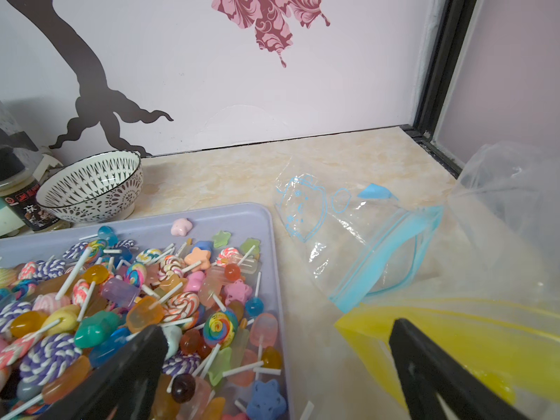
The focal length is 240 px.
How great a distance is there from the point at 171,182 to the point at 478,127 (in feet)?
1.612

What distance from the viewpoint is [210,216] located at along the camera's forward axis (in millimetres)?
310

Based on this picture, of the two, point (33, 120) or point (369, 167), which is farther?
point (33, 120)

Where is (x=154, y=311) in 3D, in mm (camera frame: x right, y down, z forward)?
(-99, 74, 186)

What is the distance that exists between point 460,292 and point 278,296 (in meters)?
0.158

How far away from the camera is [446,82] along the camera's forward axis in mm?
420

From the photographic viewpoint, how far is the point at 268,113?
1.544ft

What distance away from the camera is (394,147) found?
408 mm

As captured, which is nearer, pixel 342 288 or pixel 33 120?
pixel 342 288

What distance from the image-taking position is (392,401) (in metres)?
0.159

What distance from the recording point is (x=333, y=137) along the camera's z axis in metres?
0.462

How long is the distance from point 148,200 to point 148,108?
20.2 cm

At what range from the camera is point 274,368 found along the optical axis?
175 mm

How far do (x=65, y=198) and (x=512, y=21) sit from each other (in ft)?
2.053

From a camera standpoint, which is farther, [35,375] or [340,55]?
[340,55]

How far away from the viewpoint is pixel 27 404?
0.140 meters

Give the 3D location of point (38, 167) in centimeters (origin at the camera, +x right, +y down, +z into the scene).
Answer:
(-39.9, -6.5, 38.2)
